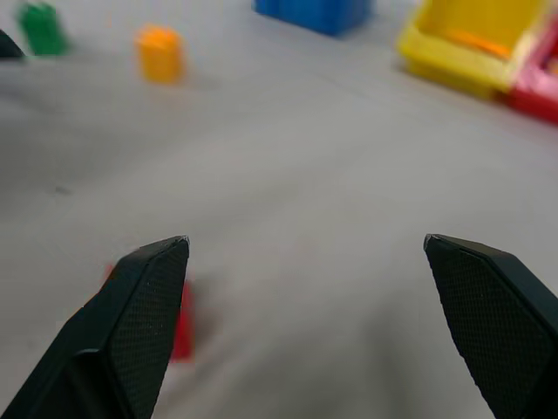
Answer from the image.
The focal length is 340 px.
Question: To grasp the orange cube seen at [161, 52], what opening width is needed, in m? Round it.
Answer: Close to 0.04m.

